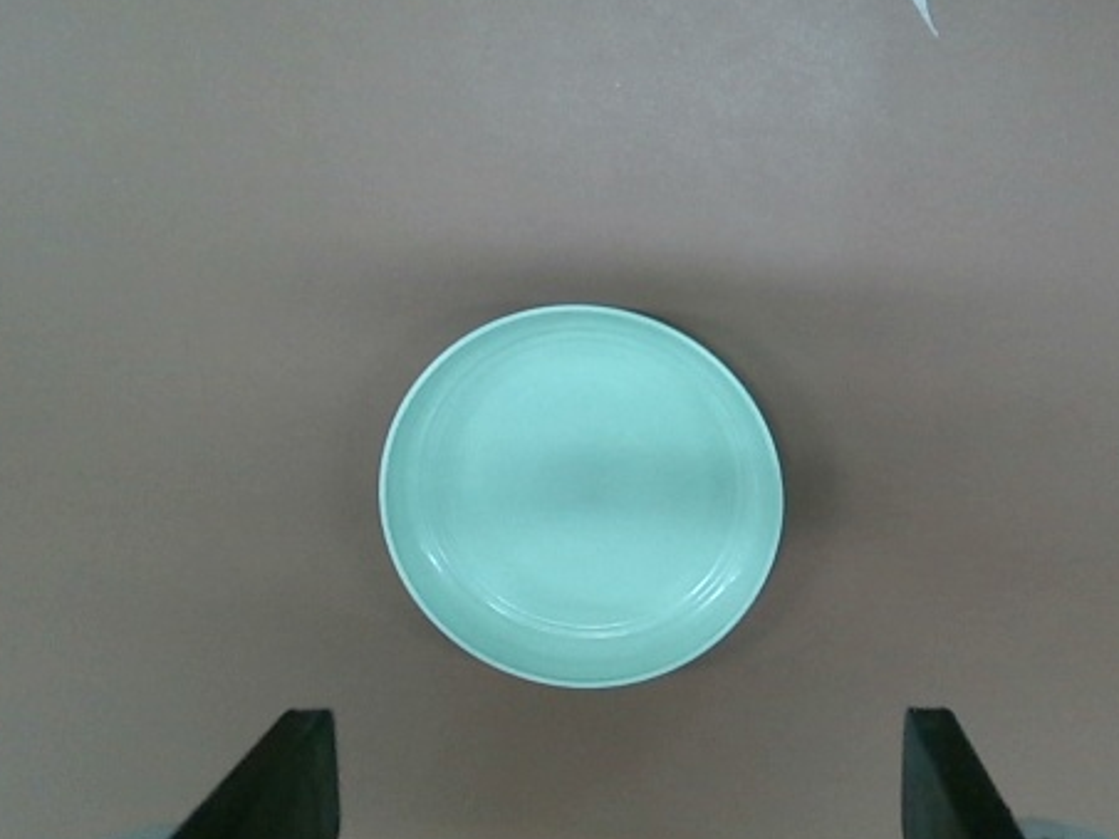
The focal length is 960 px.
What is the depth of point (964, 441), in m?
0.486
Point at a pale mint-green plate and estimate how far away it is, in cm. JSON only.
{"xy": [585, 498], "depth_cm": 49.2}
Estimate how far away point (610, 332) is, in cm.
47.3
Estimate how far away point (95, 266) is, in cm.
47.9
